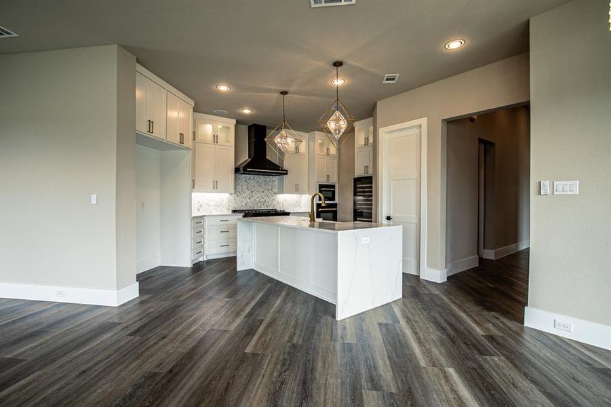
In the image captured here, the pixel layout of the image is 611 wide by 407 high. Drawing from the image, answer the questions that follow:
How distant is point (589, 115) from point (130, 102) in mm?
4542

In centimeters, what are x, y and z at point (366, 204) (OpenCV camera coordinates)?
(125, 2, 559)

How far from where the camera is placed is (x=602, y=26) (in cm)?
220

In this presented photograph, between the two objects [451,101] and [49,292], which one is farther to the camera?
[451,101]

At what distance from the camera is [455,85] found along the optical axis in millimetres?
3682

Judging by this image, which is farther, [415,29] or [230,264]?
[230,264]

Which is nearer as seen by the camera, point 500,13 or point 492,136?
point 500,13

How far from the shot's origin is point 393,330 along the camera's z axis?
246cm

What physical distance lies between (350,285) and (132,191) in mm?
2783

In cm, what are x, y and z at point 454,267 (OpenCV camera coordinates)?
(235, 102, 432)

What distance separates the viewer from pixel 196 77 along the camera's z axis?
150 inches

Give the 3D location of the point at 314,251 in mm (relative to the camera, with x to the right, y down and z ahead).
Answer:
(104, 562, 3211)

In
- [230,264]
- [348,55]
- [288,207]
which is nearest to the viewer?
[348,55]

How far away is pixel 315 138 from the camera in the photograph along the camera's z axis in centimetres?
675

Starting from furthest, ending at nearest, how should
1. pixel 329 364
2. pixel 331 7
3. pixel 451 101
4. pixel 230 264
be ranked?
pixel 230 264 → pixel 451 101 → pixel 331 7 → pixel 329 364

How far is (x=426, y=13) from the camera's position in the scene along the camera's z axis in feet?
8.04

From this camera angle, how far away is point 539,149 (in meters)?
2.49

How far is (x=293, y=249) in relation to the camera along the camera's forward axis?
361 centimetres

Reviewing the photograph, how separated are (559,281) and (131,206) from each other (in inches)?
175

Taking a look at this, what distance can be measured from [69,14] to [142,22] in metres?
0.61

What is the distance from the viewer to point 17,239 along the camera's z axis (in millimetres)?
3209

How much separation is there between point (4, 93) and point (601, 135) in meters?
6.07

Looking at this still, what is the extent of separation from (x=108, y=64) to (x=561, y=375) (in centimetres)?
490
